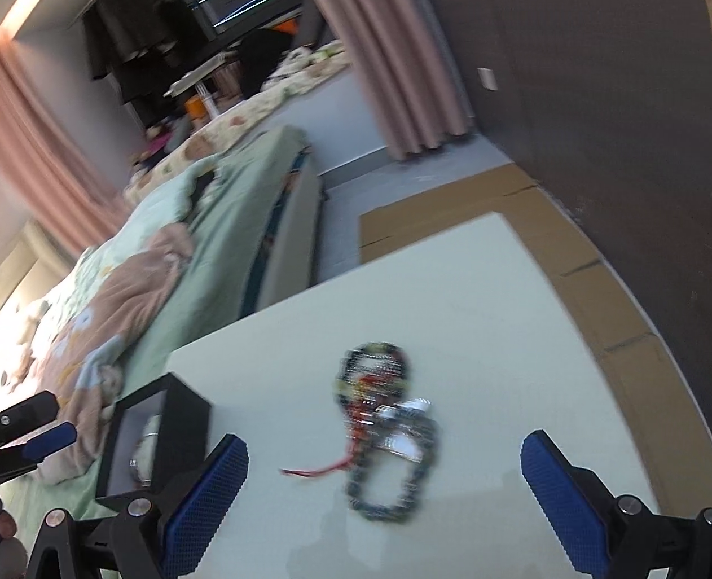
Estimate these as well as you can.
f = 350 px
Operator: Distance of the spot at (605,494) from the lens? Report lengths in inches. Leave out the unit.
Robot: 2.3
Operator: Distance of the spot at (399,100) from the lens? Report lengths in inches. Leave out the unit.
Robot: 55.3
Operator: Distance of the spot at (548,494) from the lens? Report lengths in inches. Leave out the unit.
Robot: 2.9
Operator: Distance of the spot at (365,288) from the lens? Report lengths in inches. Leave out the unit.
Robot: 12.9
